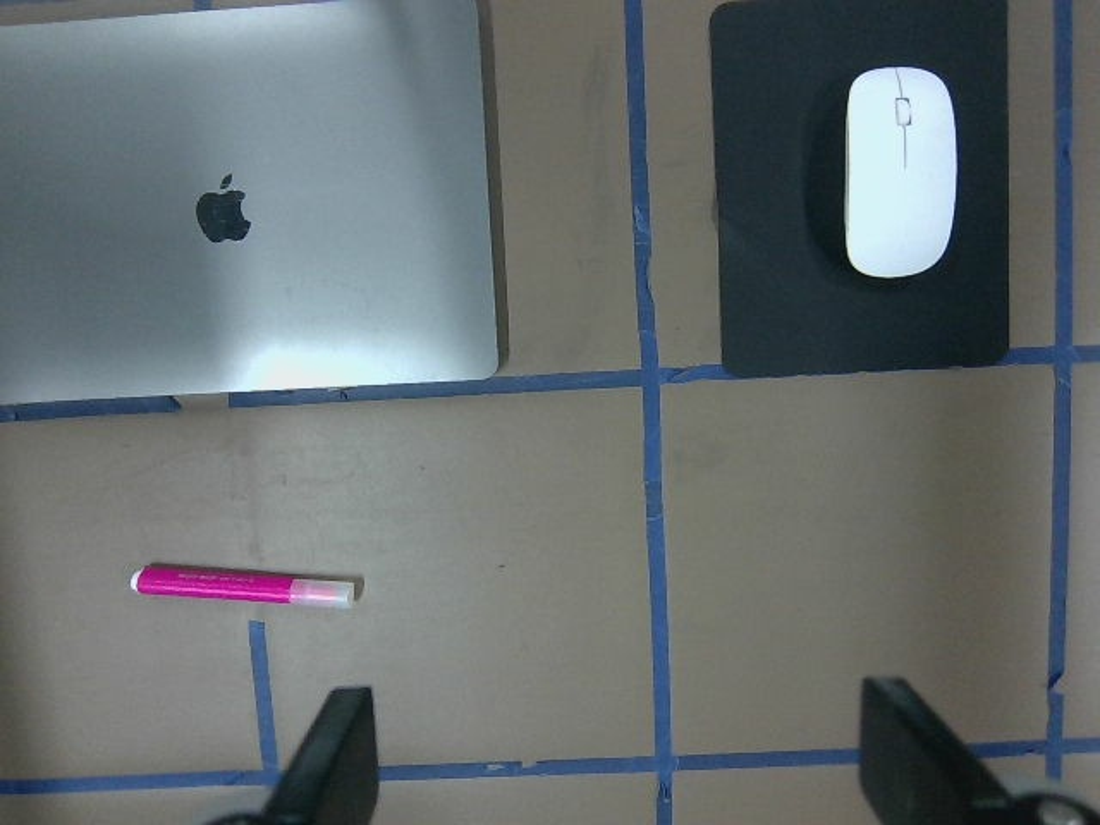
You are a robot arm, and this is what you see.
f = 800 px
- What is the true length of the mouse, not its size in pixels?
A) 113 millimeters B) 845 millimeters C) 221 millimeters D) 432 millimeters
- A) 113 millimeters
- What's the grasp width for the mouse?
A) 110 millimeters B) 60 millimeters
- B) 60 millimeters
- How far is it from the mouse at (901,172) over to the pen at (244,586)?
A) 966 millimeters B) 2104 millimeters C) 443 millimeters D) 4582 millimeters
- C) 443 millimeters
